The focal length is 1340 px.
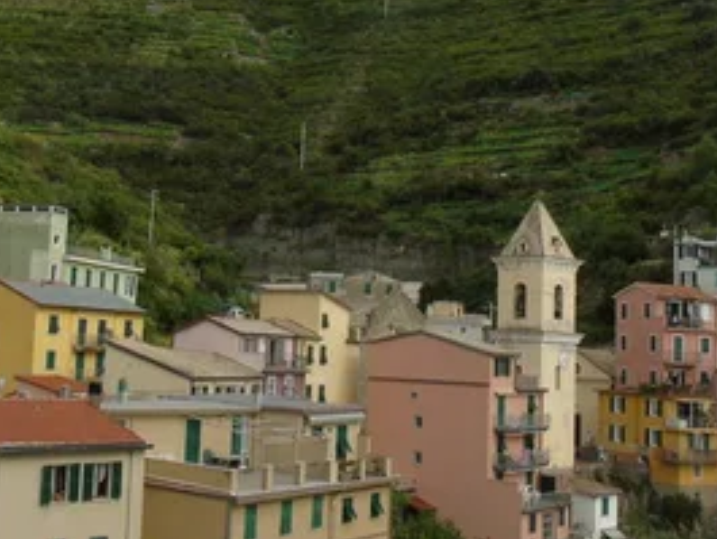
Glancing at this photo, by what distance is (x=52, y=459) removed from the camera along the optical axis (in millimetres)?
24532

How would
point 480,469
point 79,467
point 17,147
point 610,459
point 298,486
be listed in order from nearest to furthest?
point 79,467
point 298,486
point 480,469
point 610,459
point 17,147

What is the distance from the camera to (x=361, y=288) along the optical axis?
64.5m

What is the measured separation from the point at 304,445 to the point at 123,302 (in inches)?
675

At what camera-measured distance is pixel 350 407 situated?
4112 cm

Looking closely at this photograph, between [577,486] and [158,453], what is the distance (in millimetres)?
20349

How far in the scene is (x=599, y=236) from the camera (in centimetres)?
7236

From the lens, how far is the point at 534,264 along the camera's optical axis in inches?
2011

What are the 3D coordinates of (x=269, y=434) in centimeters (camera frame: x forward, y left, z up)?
(3432, 228, -417)

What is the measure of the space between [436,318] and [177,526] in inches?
1307

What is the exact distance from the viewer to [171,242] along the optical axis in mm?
69736

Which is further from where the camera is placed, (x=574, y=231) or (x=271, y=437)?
(x=574, y=231)

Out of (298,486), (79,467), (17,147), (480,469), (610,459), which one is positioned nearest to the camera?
(79,467)

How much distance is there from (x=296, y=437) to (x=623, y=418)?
2347 cm

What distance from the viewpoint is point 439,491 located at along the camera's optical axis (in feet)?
145

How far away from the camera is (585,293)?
68.0 metres

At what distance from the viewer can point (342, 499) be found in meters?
31.8

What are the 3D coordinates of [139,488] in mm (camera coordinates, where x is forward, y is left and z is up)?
(26713, 4338, -4316)

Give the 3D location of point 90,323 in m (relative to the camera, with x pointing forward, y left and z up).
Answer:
(45.39, 9.09, -1.83)

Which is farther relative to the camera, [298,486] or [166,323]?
[166,323]

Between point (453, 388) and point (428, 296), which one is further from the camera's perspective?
point (428, 296)

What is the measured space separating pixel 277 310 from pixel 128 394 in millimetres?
16803

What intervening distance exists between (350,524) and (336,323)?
22451 mm
